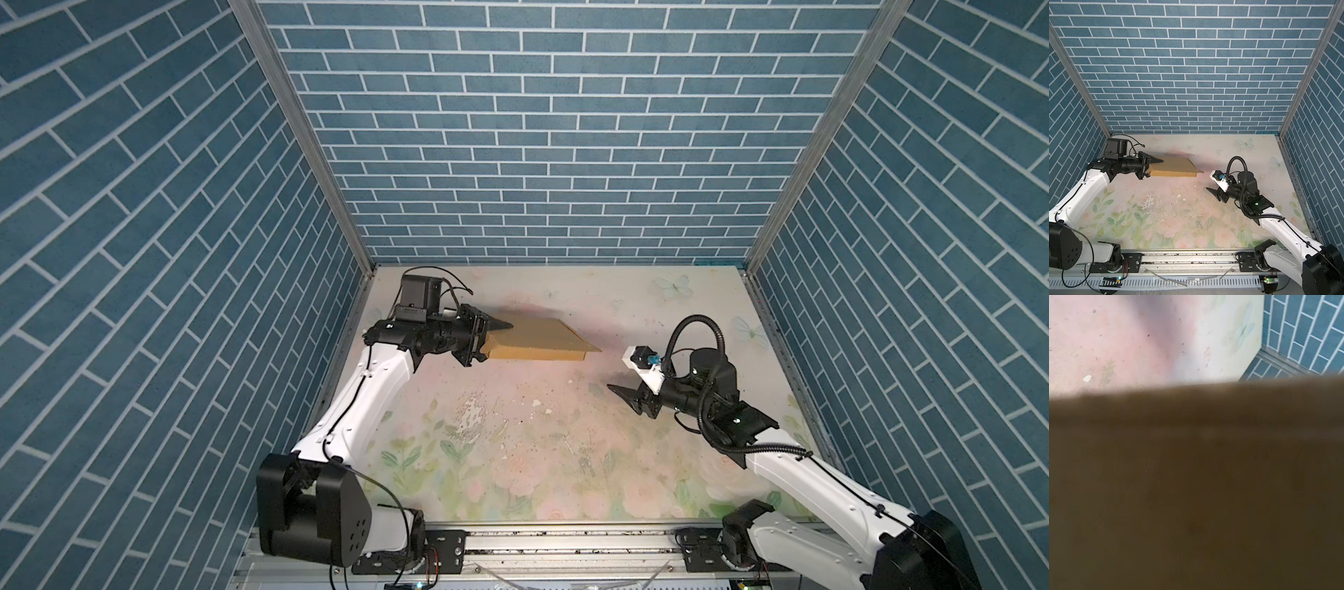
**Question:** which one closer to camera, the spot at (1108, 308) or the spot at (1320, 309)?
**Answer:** The spot at (1108, 308) is the nearer one.

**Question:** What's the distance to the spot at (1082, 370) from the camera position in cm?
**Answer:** 28.0 cm or so.

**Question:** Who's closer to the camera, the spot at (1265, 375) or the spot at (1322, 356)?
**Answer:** Closer: the spot at (1322, 356)

